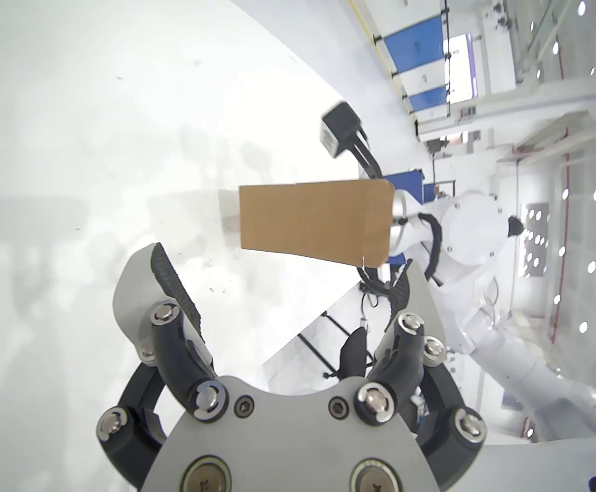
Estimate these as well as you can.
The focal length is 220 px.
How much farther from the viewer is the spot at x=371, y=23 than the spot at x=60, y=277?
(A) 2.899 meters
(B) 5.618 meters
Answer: A
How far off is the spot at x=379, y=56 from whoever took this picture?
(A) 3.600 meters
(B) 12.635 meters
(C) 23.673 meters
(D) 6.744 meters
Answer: A
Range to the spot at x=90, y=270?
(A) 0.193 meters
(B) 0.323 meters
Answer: A
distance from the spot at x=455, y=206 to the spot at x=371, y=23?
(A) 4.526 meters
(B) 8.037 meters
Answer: A
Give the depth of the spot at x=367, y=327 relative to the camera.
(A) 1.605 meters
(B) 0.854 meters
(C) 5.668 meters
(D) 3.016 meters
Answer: D
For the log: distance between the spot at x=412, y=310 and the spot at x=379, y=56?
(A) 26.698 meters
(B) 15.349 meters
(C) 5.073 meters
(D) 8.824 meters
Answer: C
